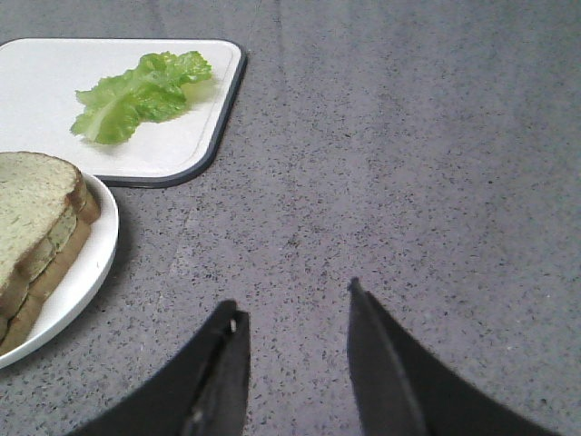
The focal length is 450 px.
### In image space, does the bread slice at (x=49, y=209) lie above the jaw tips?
yes

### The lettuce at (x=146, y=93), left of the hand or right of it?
left

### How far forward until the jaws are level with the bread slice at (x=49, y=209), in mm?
approximately 187 millimetres

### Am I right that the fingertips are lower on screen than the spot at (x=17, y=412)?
no

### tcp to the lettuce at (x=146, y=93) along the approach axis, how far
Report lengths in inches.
approximately 13.5 inches

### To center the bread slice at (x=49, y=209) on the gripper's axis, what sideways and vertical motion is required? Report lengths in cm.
left by 16.6 centimetres, then down by 3.8 centimetres

